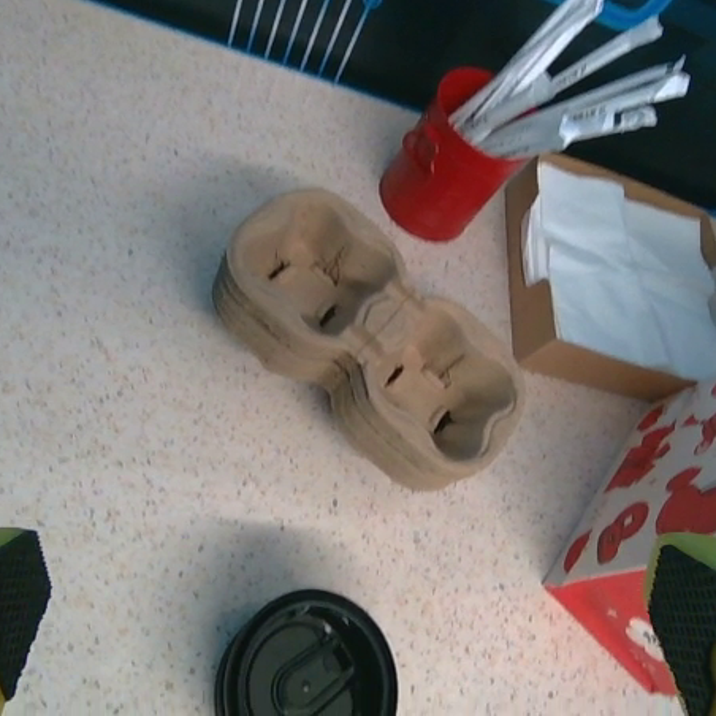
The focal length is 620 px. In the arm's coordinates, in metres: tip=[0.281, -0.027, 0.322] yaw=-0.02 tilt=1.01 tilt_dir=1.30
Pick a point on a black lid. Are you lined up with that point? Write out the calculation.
Black lid: at (312, 656)
Spot straight below the gripper: (144, 633)
Error right in the picture: about 0.086 m
Error up in the picture: about -0.010 m
Picture right, in the arm's axes = (cos(yaw), sin(yaw)) = (cos(-0.02), sin(-0.02)) = (1.000, -0.020)
Picture up, in the arm's axes = (-sin(yaw), cos(yaw)) = (0.020, 1.000)
Move = error right * picture right + error up * picture up = 0.086 * (1.000, -0.020) + (-0.010) * (0.020, 1.000) = (0.086, -0.012) m
New position = tip + move = (0.281, -0.027) + (0.086, -0.012) = (0.367, -0.039) m
Distance to move = sqrt(0.086^2 + (-0.012)^2) = 0.087 m
Lined up (within 0.02 m)? 0.087 >= 0.02, so no
